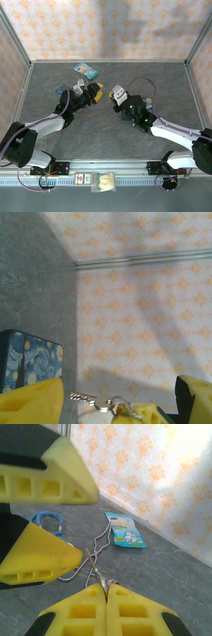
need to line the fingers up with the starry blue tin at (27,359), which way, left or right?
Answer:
left
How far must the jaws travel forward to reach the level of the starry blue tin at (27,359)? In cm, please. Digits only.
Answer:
13.8
